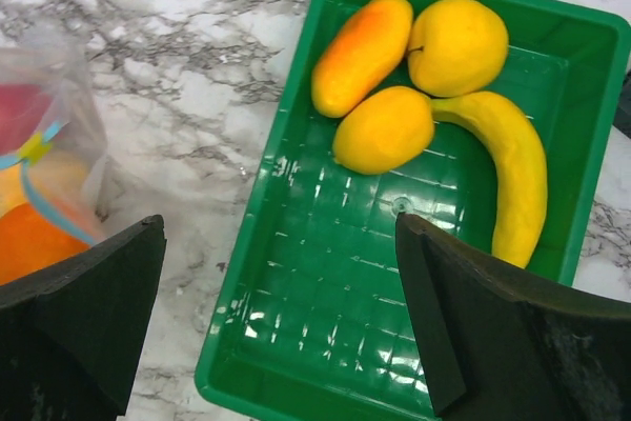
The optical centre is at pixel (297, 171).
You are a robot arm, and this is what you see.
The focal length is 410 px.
**To reach the yellow banana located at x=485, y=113, what x, y, z offset in centimeters should be added to the fingertip position? Axes are the camera's: x right, y down, z forward.**
(15.0, -6.4, 16.6)

